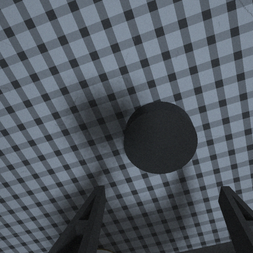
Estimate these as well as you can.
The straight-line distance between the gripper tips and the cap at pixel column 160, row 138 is 5.7 centimeters.
